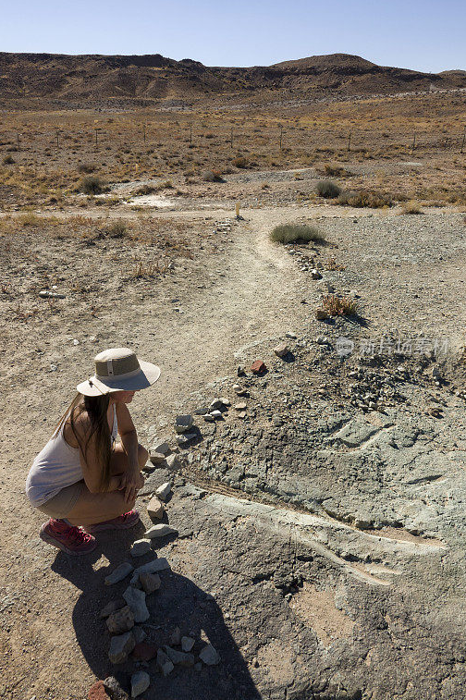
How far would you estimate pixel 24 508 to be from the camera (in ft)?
12.4

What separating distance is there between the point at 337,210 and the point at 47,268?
10.5 meters

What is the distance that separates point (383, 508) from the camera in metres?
3.89

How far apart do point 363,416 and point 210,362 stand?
2.12 m

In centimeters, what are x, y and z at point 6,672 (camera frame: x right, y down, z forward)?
(-132, 188, 266)

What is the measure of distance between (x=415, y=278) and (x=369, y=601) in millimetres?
7228

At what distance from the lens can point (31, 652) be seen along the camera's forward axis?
2756mm

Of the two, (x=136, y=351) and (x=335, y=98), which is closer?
(x=136, y=351)

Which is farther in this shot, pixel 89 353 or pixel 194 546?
pixel 89 353

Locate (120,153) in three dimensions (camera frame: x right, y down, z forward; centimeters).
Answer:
(-706, -1234, 2839)

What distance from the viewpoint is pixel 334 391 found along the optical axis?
5.47 metres

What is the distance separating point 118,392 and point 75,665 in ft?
5.25

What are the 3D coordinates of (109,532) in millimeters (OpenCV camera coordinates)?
(-950, 1403, 3505)

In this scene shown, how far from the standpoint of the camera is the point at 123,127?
4186cm

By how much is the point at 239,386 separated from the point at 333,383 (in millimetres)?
1190

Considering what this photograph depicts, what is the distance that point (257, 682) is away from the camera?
260cm

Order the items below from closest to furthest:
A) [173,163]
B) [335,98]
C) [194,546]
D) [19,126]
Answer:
1. [194,546]
2. [173,163]
3. [19,126]
4. [335,98]

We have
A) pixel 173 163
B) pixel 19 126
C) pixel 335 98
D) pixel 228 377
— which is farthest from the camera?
pixel 335 98

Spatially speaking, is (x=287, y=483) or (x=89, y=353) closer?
(x=287, y=483)

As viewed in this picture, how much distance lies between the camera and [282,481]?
13.4ft

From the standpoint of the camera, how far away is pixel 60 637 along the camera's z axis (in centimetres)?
282

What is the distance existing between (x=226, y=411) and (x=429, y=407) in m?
2.44

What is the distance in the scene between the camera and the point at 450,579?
10.5ft
